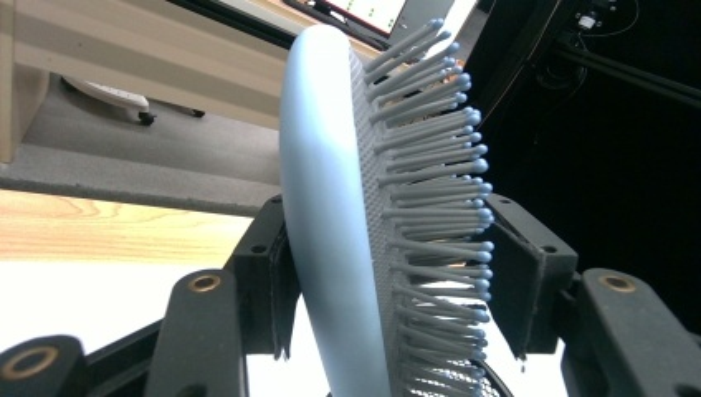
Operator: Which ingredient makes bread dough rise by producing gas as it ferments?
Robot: Yeast makes bread dough rise.
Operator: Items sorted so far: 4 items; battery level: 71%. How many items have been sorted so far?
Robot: So far, 4 items have been sorted.
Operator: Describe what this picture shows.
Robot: A black gripper holds a light blue hairbrush with its bristles facing right, above a white surface with a grey floor and furniture behind.
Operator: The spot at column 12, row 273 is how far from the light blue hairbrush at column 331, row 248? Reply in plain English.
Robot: The Euclidean distance from the light blue hairbrush at column 331, row 248 to the spot at column 12, row 273 measures 237 mm.
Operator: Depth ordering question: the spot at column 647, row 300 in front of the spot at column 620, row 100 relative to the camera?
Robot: Yes
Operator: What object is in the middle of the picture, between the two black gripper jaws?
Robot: It is a hairbrush.
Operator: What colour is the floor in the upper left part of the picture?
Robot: The floor there is grey.
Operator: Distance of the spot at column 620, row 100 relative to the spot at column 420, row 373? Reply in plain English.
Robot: The distance from the spot at column 420, row 373 to the spot at column 620, row 100 is 1335 mm.
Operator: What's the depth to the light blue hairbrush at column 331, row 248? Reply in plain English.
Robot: Seen from the camera, the light blue hairbrush at column 331, row 248 lies at a depth of 71 mm.
